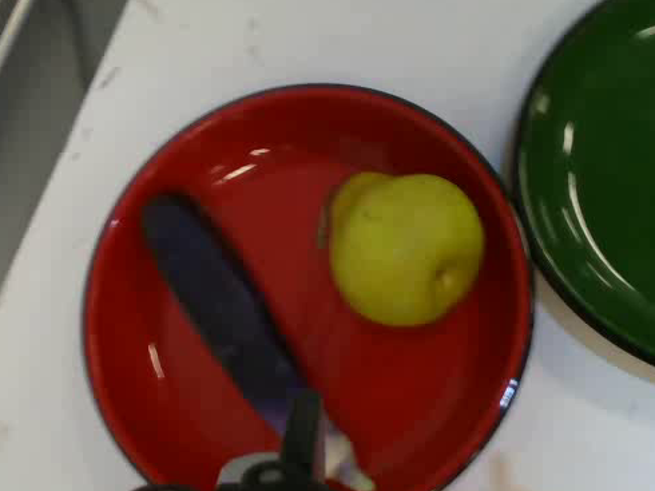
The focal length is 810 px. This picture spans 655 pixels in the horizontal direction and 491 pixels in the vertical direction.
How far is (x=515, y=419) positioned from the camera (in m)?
0.408

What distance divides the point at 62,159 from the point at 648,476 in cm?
38.3

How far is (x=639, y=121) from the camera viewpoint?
16.62 inches

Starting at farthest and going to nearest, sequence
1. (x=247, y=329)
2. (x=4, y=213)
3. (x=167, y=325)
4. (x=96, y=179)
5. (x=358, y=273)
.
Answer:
(x=4, y=213)
(x=96, y=179)
(x=167, y=325)
(x=247, y=329)
(x=358, y=273)

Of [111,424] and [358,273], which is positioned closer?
[358,273]

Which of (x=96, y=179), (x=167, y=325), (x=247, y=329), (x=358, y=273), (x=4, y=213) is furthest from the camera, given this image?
(x=4, y=213)

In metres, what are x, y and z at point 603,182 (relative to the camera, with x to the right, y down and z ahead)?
(0.143, -0.033, 0.418)

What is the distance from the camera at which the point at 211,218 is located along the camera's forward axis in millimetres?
449

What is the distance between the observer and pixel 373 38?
0.486m

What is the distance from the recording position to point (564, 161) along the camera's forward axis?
421mm

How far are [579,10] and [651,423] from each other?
9.04 inches

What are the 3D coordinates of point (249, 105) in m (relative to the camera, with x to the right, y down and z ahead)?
(-0.043, -0.078, 0.455)

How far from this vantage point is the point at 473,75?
463 millimetres

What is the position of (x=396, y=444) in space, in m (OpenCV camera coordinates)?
(0.035, 0.103, 0.413)

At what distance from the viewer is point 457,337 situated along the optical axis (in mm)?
423

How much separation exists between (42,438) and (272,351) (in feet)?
0.523

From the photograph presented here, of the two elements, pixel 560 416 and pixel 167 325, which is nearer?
pixel 560 416

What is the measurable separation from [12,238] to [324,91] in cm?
44.3

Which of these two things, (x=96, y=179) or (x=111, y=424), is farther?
(x=96, y=179)

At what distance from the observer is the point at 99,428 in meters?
0.464

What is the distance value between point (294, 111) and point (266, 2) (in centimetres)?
9.7

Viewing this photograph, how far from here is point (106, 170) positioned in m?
0.508

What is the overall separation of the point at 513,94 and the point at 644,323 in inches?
5.75
